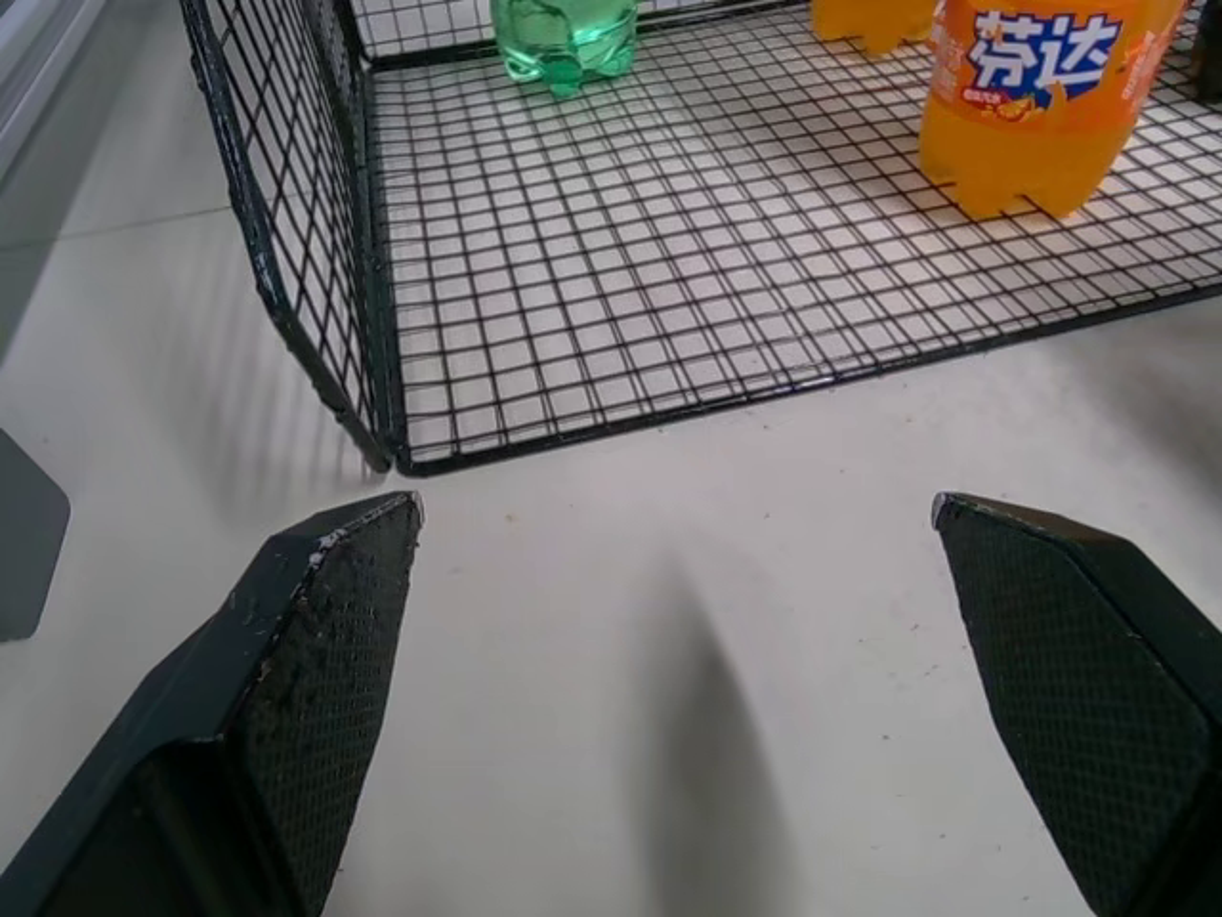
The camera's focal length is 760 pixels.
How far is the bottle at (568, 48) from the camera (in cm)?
32.7
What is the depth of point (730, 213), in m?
0.26
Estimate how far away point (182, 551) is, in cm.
17.5
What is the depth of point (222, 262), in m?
0.26
